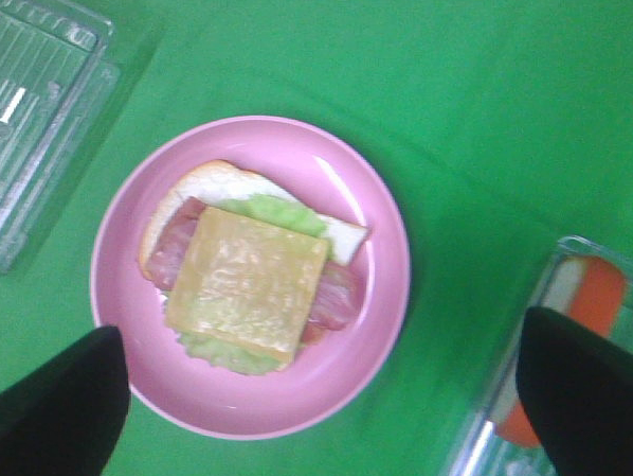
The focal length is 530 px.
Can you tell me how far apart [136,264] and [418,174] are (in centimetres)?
20.7

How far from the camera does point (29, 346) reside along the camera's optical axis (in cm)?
37.4

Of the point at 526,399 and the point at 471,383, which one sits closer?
the point at 526,399

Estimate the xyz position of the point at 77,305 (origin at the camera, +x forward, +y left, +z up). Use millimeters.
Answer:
(376, 168, -47)

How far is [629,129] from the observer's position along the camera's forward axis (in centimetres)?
37.5

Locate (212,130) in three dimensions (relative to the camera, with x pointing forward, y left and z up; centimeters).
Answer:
(35.5, 7.0, 7.2)

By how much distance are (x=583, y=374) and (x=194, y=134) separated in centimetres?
30.0

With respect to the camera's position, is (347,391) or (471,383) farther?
(471,383)

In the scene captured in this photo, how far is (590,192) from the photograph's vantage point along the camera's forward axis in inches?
14.69

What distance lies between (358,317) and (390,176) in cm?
10.2

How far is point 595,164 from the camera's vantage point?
374 millimetres

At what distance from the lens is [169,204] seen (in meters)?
0.356

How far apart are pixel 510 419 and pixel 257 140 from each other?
23.1 centimetres

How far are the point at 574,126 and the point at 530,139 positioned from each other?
31 mm

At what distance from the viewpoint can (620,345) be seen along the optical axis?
1.206ft

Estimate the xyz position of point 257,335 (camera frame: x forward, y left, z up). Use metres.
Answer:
(0.343, 0.038, -0.063)

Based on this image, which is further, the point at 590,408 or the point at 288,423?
the point at 288,423

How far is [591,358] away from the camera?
9.5cm

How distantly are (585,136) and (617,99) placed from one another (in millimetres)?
35

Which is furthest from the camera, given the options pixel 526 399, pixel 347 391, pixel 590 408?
pixel 347 391

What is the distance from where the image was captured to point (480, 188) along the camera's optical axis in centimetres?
37.5

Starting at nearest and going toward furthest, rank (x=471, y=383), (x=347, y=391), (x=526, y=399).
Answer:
(x=526, y=399)
(x=347, y=391)
(x=471, y=383)

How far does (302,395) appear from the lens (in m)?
0.352
